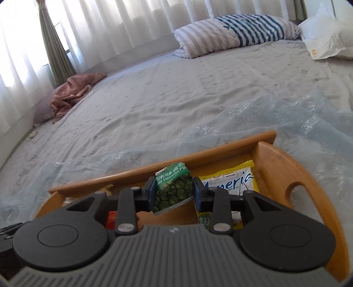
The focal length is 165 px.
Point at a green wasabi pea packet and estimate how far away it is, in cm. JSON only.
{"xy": [174, 187], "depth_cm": 12.6}
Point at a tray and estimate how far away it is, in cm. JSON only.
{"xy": [275, 158], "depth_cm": 15.4}
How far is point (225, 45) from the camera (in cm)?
77.6
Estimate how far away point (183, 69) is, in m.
0.649
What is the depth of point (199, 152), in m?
0.202
